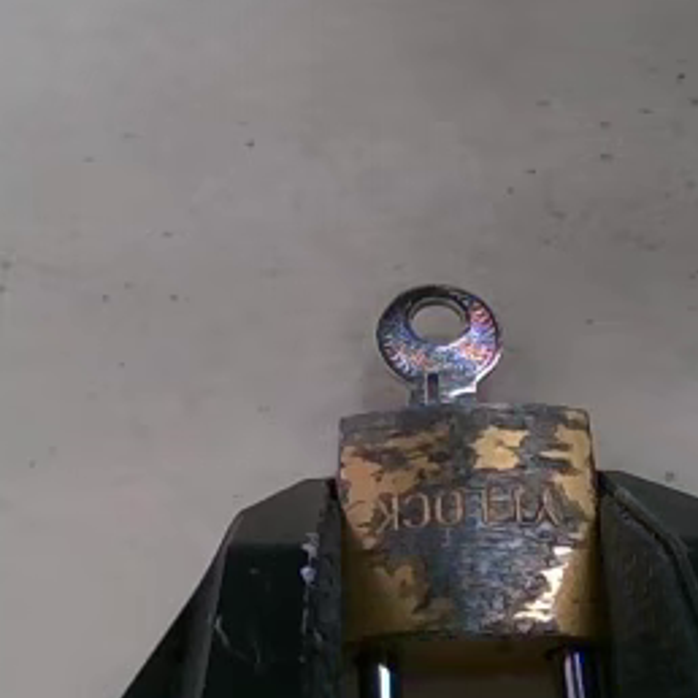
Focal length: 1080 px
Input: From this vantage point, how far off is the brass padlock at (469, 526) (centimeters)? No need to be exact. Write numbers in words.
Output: Nine centimetres.
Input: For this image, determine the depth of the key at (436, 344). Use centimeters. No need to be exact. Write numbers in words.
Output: Eleven centimetres.
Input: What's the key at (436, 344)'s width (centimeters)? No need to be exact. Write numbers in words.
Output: One centimetre.
